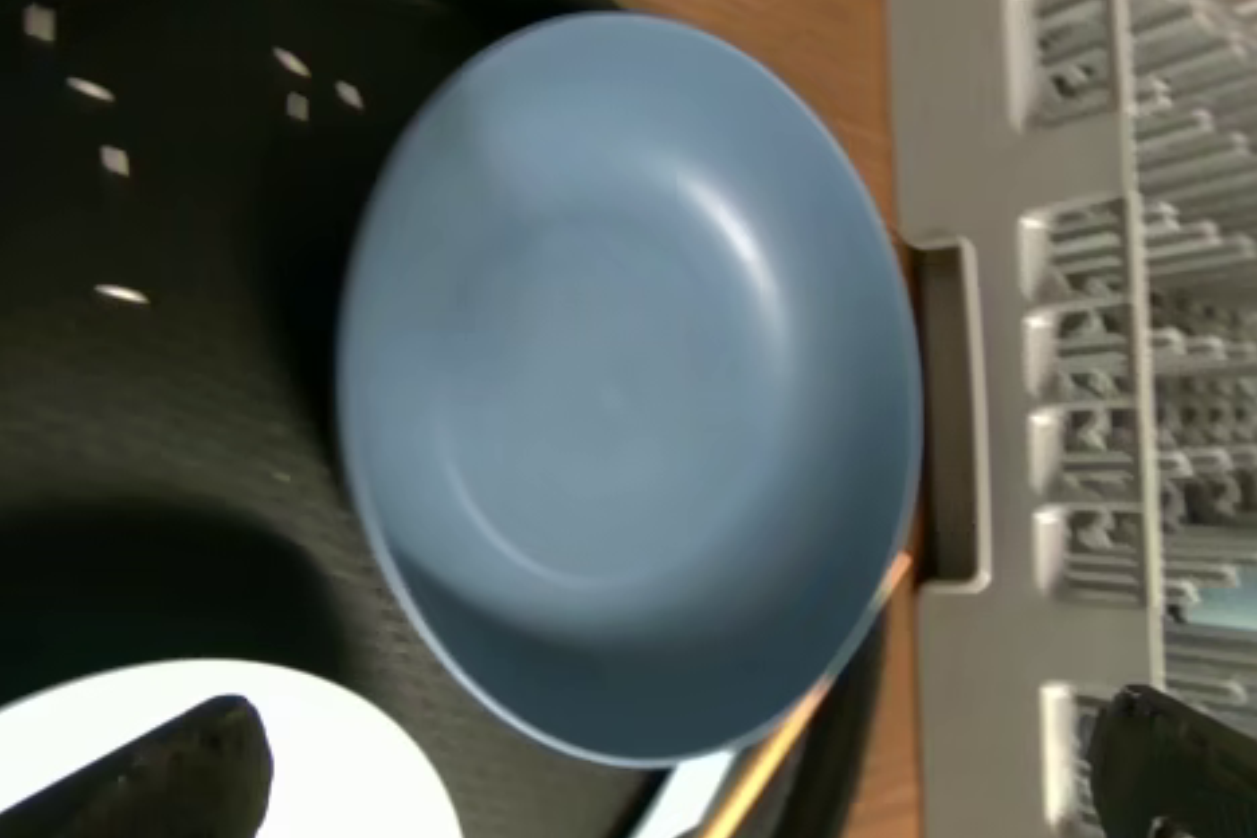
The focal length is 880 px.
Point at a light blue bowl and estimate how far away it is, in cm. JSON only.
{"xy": [632, 371], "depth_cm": 28.3}
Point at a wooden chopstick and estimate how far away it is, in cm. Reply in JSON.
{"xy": [715, 831], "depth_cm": 28.5}
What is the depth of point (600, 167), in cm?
27.4
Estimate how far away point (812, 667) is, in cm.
27.0
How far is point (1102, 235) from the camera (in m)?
0.335
